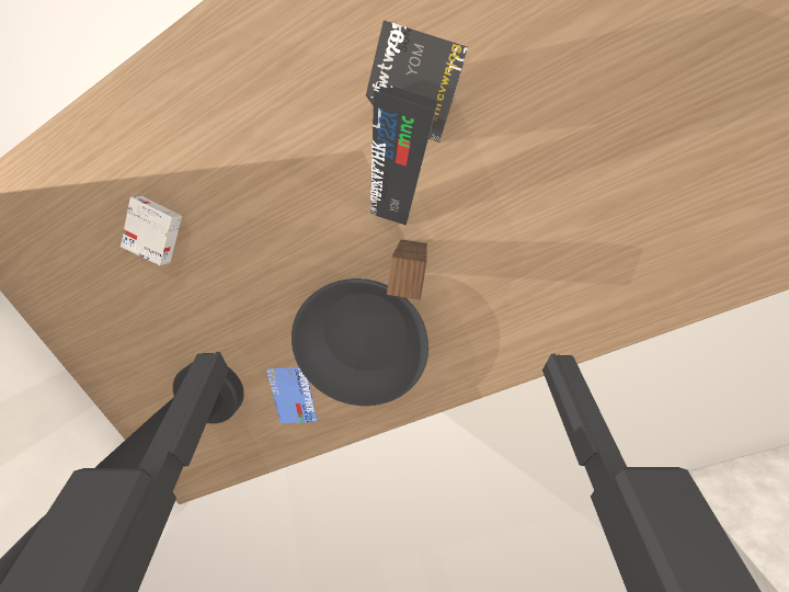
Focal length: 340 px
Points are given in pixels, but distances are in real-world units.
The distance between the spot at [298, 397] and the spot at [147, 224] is 10.8 inches.
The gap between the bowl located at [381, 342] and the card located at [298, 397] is 1.3 inches.
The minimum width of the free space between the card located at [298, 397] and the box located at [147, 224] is 6.9 inches.
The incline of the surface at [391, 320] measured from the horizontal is 0 deg.
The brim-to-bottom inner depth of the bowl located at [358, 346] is 1.4 inches.
